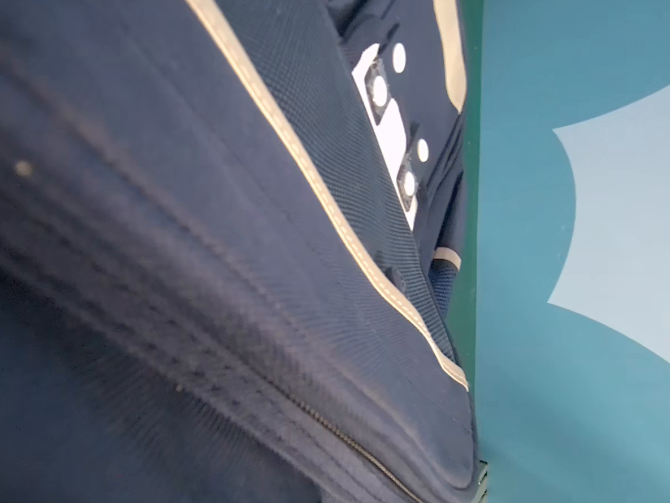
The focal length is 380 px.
Query: Estimate the distance from the camera to pixel (58, 20). Give it in centimeters.
Result: ~5.0 cm
Query: What's the depth of pixel (659, 460) in this frame? Give it in centimeters.
Result: ~45.9 cm
Query: For this image, determine the depth of pixel (646, 144). Give it in centimeters.
Result: ~45.8 cm
Query: Please tell me the depth of pixel (250, 41) as seen from the camera. Give it in centimeters.
Result: ~8.8 cm
Query: Which is nearer to us in this shot, pixel (80, 52) or pixel (249, 96)?
Result: pixel (80, 52)
